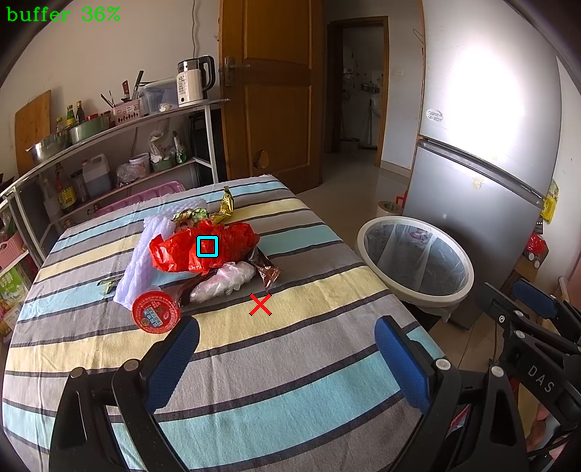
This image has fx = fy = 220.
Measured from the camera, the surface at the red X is 0.221 m away.
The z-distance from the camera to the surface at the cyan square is 0.203 m.
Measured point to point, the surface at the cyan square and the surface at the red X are 0.079 m apart.
